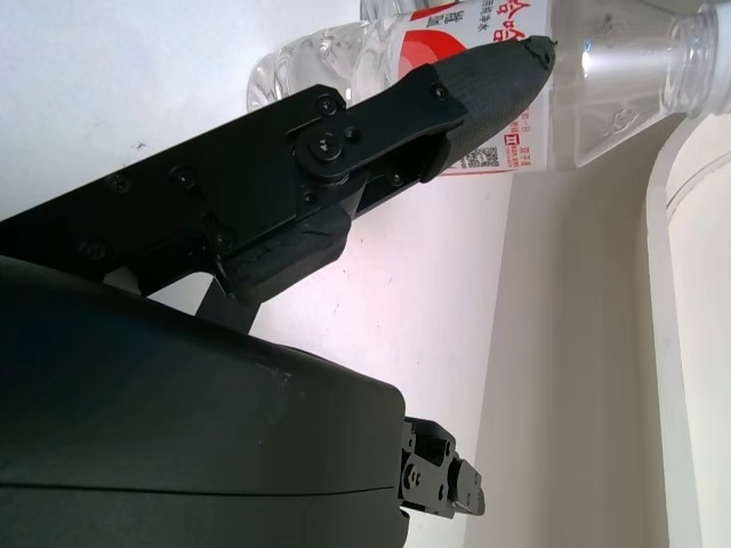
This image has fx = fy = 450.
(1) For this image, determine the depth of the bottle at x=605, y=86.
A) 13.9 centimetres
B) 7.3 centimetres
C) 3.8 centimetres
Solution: A
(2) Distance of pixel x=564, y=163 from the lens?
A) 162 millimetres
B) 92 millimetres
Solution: A
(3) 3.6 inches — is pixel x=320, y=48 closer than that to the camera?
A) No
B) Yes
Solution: A
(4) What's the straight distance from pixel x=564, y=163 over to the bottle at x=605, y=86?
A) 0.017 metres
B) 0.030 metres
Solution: B
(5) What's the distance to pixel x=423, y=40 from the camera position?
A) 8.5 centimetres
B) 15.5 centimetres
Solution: B
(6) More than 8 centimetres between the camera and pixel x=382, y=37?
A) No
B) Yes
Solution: B
